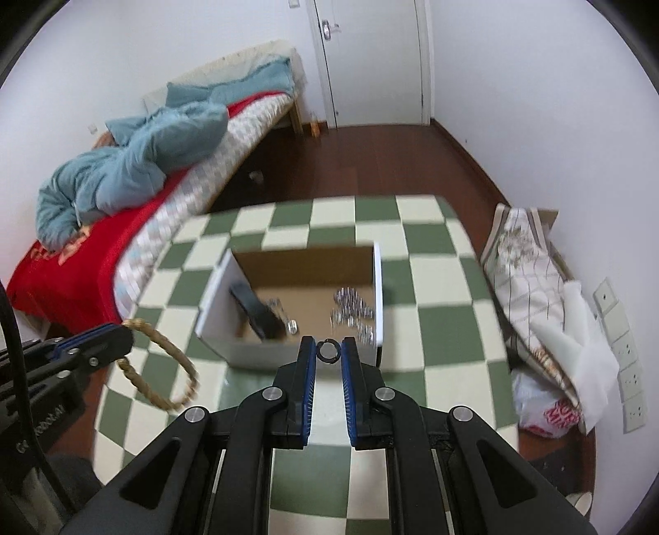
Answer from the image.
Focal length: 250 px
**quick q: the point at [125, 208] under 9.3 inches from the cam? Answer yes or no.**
no

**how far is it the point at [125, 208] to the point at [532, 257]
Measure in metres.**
1.179 metres

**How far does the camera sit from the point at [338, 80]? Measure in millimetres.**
1671 millimetres

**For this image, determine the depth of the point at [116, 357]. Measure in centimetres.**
11.0 centimetres

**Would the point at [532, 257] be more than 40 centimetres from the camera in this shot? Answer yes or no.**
yes

